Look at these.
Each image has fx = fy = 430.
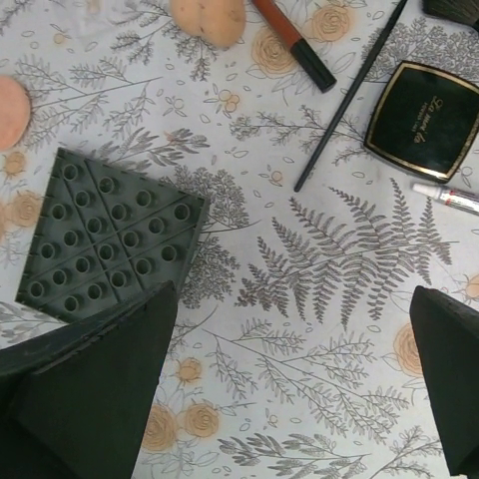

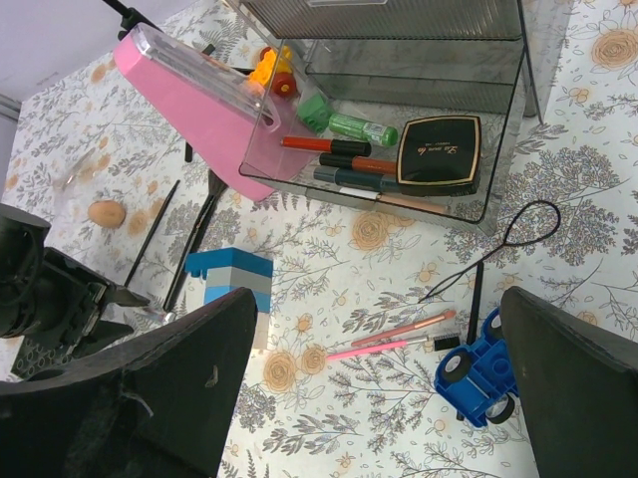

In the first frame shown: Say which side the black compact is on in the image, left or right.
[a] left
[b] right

[b] right

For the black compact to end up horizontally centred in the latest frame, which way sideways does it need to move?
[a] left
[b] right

[a] left

